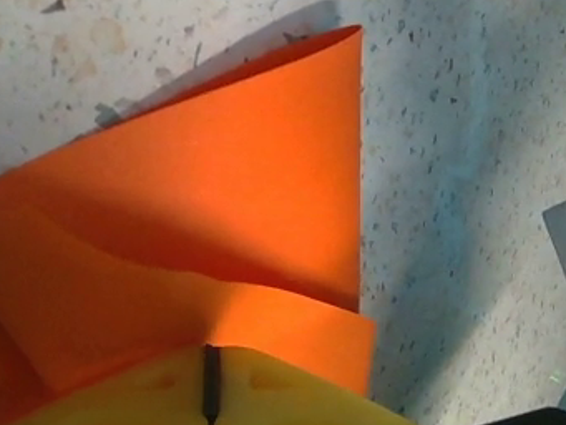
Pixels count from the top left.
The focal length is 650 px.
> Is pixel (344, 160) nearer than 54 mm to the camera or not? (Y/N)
N.
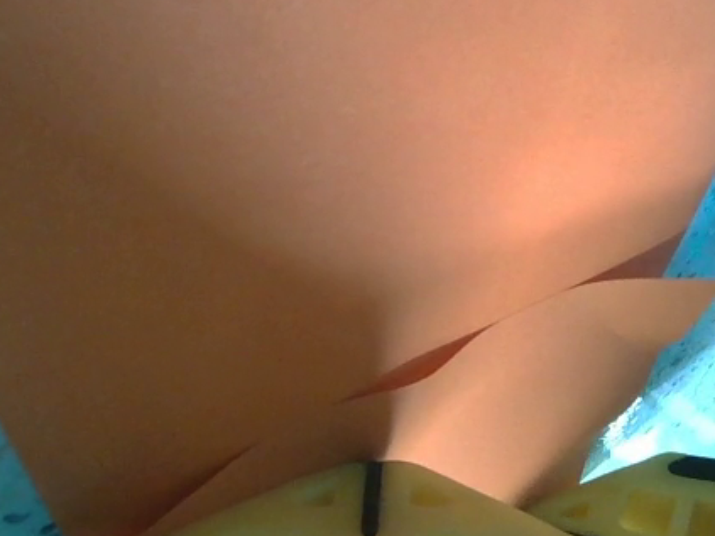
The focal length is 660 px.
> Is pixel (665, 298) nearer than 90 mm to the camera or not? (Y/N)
N.
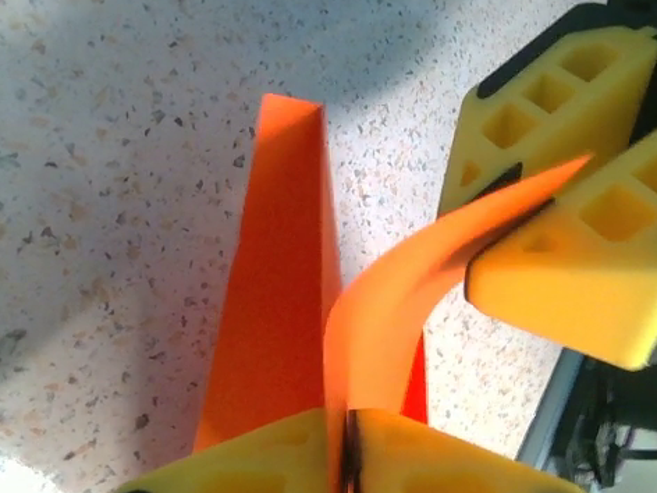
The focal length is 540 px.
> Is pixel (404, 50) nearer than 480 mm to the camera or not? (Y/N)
Y.
